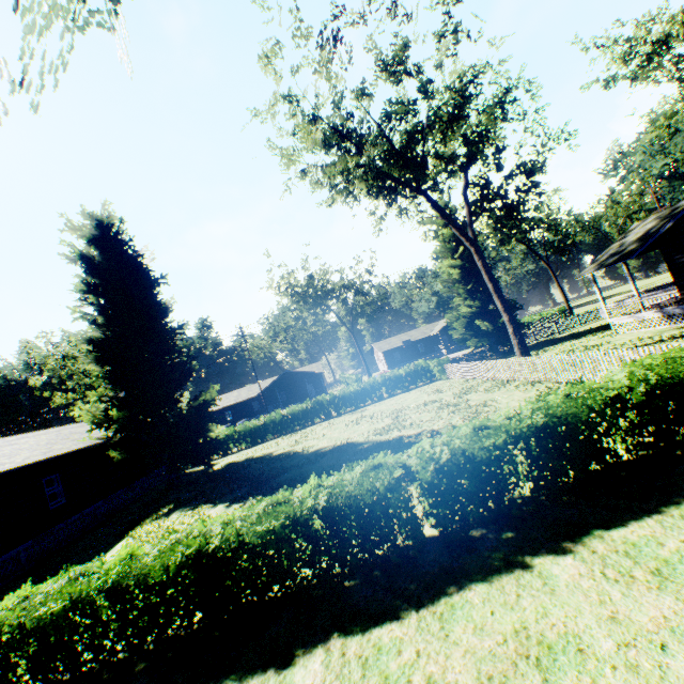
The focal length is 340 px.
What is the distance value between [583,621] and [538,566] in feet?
3.62

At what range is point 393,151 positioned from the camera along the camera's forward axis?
2144 cm

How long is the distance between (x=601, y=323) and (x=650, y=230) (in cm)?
1280

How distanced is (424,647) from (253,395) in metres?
57.7

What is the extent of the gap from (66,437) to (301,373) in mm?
36453

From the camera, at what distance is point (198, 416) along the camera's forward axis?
22.8m

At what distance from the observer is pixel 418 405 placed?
22.1 metres

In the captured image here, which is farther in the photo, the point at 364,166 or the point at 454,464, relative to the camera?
the point at 364,166

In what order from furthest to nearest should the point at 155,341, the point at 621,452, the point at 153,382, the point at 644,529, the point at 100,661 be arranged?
1. the point at 155,341
2. the point at 153,382
3. the point at 621,452
4. the point at 100,661
5. the point at 644,529

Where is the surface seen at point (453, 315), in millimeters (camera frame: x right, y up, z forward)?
(11348, 2661, 34750)

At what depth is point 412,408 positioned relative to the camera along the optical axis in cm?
2186

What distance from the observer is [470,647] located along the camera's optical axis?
14.2 ft

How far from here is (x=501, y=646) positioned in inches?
165

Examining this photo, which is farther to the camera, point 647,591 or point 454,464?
point 454,464

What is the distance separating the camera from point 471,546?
6.27 meters

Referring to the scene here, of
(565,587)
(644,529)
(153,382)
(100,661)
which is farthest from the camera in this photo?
(153,382)

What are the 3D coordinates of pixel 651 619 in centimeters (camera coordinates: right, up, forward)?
(353, -316, 390)

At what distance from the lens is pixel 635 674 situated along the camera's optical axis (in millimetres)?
3424

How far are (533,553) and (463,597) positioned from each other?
1.43 m

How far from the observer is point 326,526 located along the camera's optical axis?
6371 mm

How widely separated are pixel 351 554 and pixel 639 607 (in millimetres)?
4045

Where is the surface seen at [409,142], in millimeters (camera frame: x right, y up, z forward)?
(3361, 9871, 16938)

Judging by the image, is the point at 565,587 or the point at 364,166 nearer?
the point at 565,587
